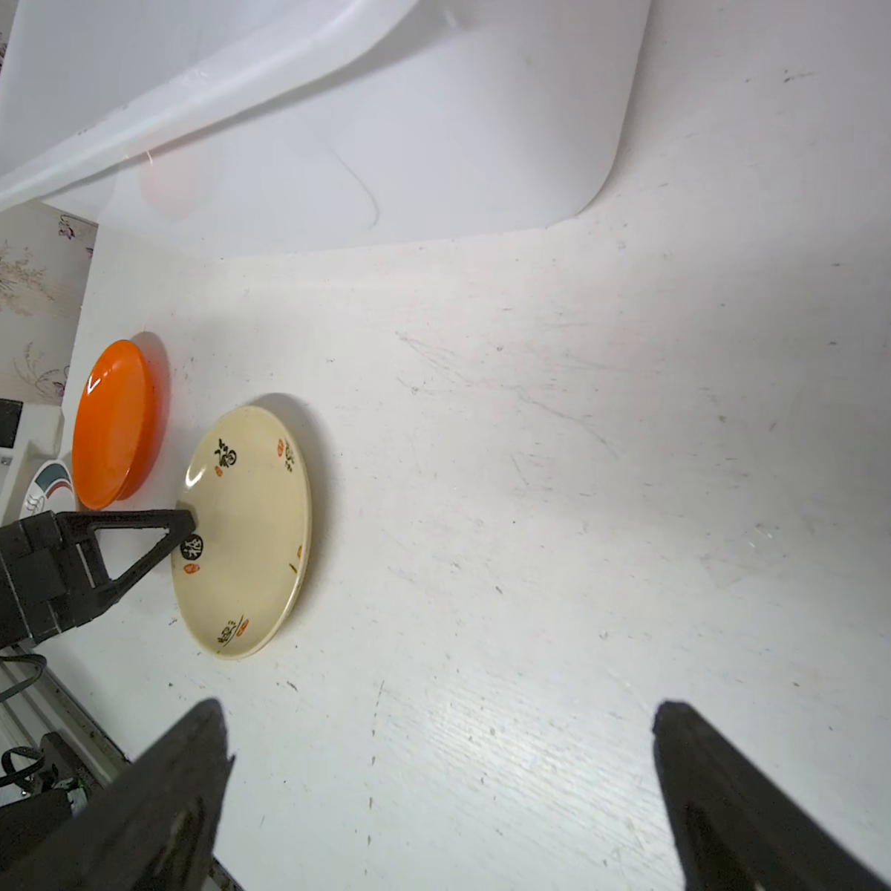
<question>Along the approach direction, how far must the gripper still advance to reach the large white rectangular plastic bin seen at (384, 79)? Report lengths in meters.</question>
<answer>Something like 0.12 meters.</answer>
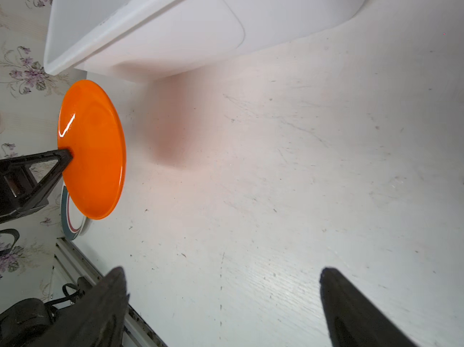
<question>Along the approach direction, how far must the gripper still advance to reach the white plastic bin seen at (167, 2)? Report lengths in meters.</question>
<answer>Something like 0.11 meters.</answer>
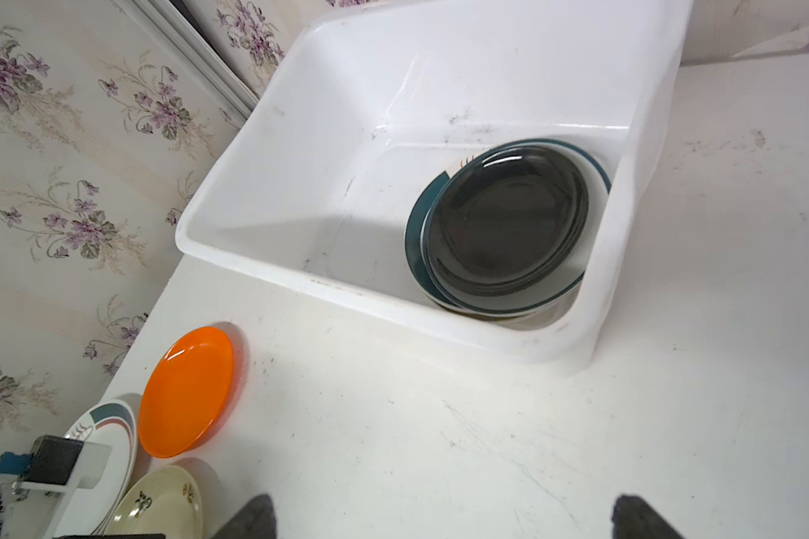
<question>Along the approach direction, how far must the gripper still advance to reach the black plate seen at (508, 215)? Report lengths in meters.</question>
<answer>Something like 0.31 meters.</answer>
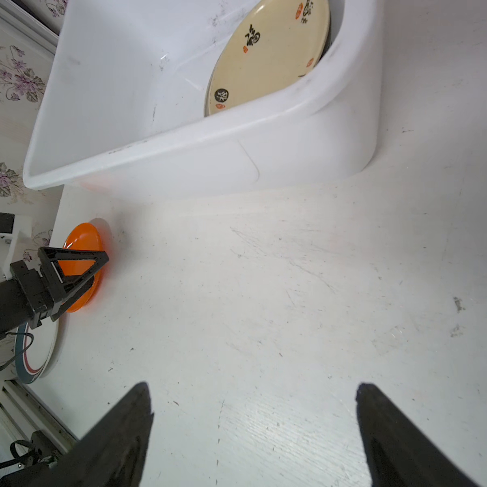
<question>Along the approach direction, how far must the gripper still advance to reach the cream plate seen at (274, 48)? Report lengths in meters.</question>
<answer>Something like 0.28 meters.</answer>
